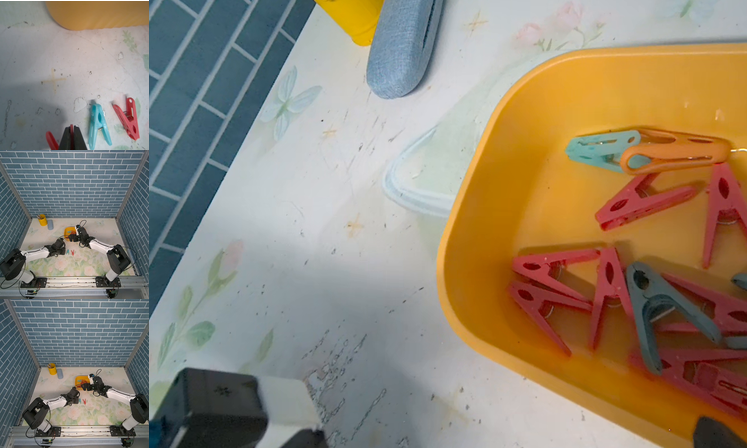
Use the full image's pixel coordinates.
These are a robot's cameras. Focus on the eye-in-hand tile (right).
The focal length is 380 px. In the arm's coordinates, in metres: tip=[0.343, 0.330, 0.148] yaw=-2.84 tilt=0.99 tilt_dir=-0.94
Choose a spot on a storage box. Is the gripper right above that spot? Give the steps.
Storage box: at (481, 201)
Where the gripper would land: (616, 431)
Gap right in the picture: about -0.054 m
Gap up in the picture: about 0.116 m
Picture right, in the arm's axes = (cos(yaw), sin(yaw)) = (cos(-2.84), sin(-2.84)) = (-0.955, -0.297)
Picture up, in the arm's axes = (-sin(yaw), cos(yaw)) = (0.297, -0.955)
Move = gap right * picture right + gap up * picture up = -0.054 * (-0.955, -0.297) + 0.116 * (0.297, -0.955) = (0.086, -0.095) m
Target = tip + move = (0.343, 0.330) + (0.086, -0.095) = (0.429, 0.235) m
Distance to move = sqrt(0.086^2 + (-0.095)^2) = 0.128 m
Lined up (within 0.02 m)? 0.128 >= 0.02, so no
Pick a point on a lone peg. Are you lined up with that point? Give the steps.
Lone peg: at (724, 194)
Where the gripper would land: (616, 431)
Gap right in the picture: about 0.076 m
Gap up in the picture: about 0.113 m
Picture right, in the arm's axes = (cos(yaw), sin(yaw)) = (cos(-2.84), sin(-2.84)) = (-0.955, -0.297)
Picture up, in the arm's axes = (-sin(yaw), cos(yaw)) = (0.297, -0.955)
Move = gap right * picture right + gap up * picture up = 0.076 * (-0.955, -0.297) + 0.113 * (0.297, -0.955) = (-0.039, -0.130) m
Target = tip + move = (0.343, 0.330) + (-0.039, -0.130) = (0.304, 0.200) m
Distance to move = sqrt((-0.039)^2 + (-0.130)^2) = 0.136 m
Lined up (within 0.02 m)? 0.136 >= 0.02, so no
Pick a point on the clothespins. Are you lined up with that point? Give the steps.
Clothespins: at (684, 306)
Where the gripper would land: (616, 431)
Gap right in the picture: about 0.045 m
Gap up in the picture: about 0.053 m
Picture right, in the arm's axes = (cos(yaw), sin(yaw)) = (cos(-2.84), sin(-2.84)) = (-0.955, -0.297)
Picture up, in the arm's axes = (-sin(yaw), cos(yaw)) = (0.297, -0.955)
Move = gap right * picture right + gap up * picture up = 0.045 * (-0.955, -0.297) + 0.053 * (0.297, -0.955) = (-0.027, -0.064) m
Target = tip + move = (0.343, 0.330) + (-0.027, -0.064) = (0.316, 0.266) m
Distance to move = sqrt((-0.027)^2 + (-0.064)^2) = 0.069 m
Lined up (within 0.02 m)? 0.069 >= 0.02, so no
